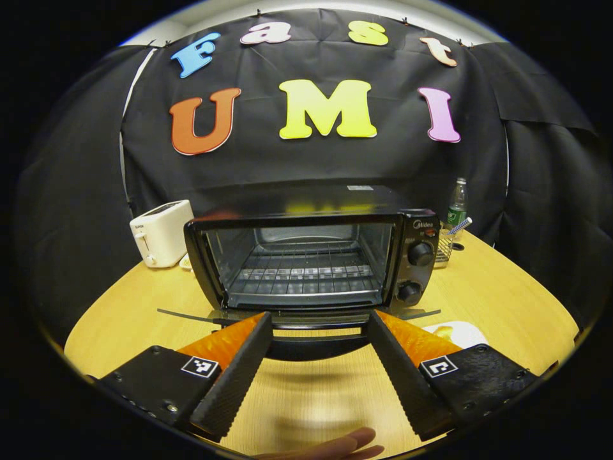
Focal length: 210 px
Question: How much distance separates the camera from the white toaster near (x=163, y=231)?
Answer: 406 mm

Question: How much distance separates the camera from the black electric oven near (x=306, y=262)?
Answer: 382 mm

Question: How much distance separates the camera from point (x=159, y=275)?
Answer: 403 mm

Question: How much distance separates the camera from the white plate near (x=467, y=332)?
Answer: 185 mm

Question: How much distance separates the camera from point (x=418, y=285)?
Answer: 233 mm

Question: How much distance separates the camera from point (x=171, y=249)?
Answer: 434 mm

Question: From where the camera is, is point (x=357, y=295) the more distant one compared to point (x=390, y=186)? Write 1 for yes and 0 for no.
Answer: 0

